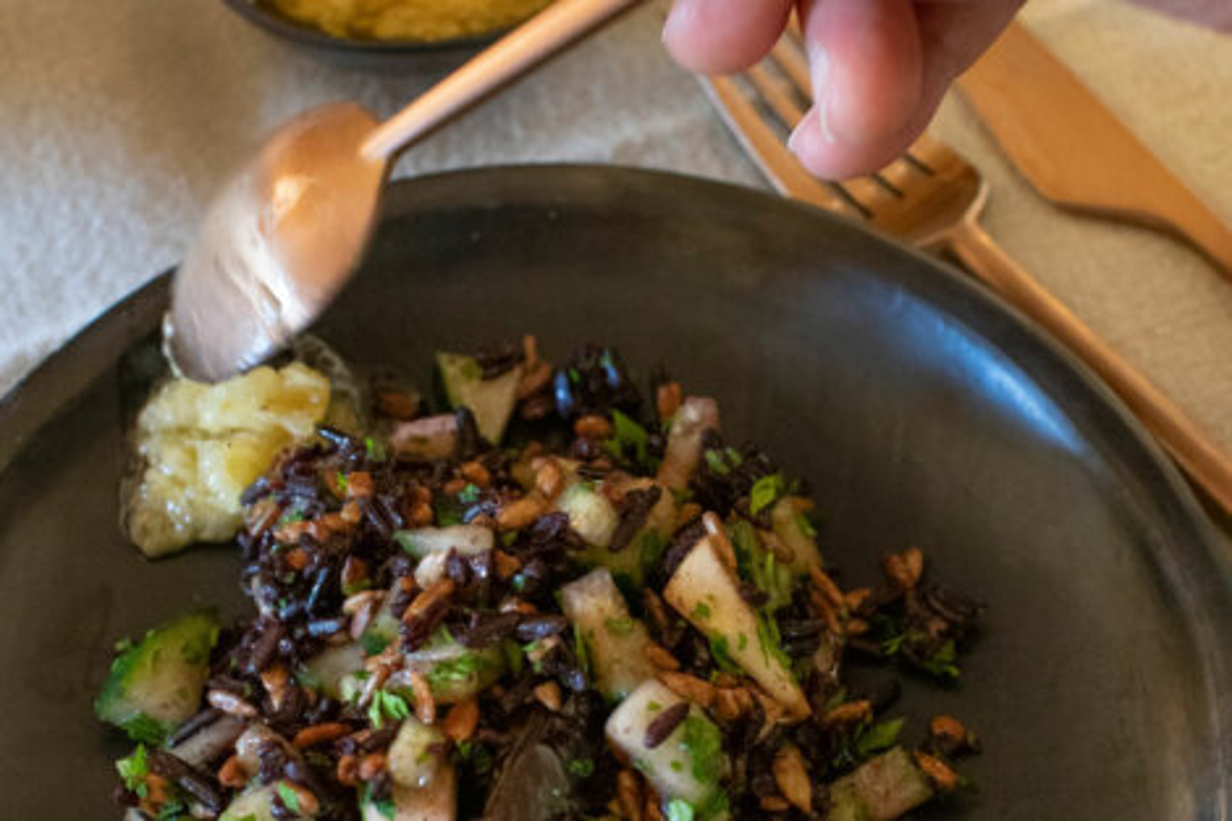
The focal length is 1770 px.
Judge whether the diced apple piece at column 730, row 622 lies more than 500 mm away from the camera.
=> No
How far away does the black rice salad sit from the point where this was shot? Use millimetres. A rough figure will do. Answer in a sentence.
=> The camera is separated from the black rice salad by 264 mm.
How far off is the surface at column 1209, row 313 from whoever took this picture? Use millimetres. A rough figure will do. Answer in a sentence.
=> The surface at column 1209, row 313 appears at a camera distance of 357 mm.
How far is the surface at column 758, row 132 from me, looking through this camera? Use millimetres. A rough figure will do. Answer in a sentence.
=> The distance from the camera to the surface at column 758, row 132 is 382 mm.
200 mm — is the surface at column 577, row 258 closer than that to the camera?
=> No
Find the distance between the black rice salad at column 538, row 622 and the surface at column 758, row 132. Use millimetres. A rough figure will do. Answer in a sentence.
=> Taking depth into account, the black rice salad at column 538, row 622 and the surface at column 758, row 132 are 155 mm apart.
